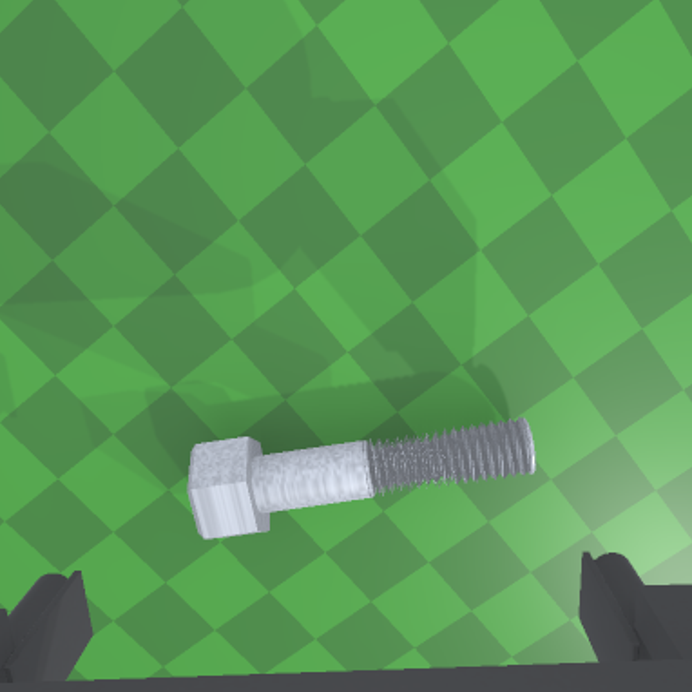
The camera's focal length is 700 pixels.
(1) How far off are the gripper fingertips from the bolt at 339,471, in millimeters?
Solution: Distance is 25 mm.
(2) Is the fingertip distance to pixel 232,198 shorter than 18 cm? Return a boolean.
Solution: true
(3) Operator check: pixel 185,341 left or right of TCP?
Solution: Left, as far as I can tell.
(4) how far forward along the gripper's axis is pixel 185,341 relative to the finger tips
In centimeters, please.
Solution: Approximately 3.5 cm.
